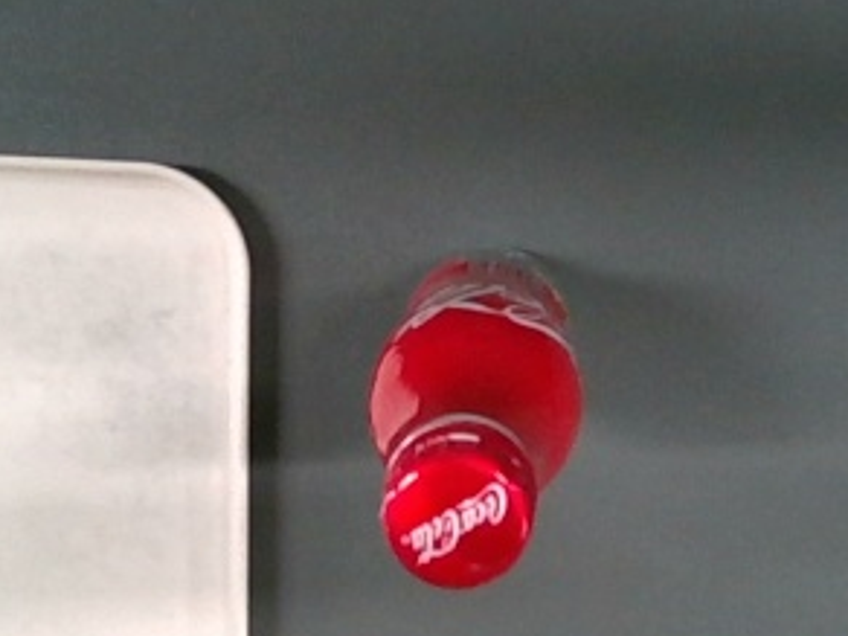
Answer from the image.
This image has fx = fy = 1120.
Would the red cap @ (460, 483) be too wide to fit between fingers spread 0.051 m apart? no
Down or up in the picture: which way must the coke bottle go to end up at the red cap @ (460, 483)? down
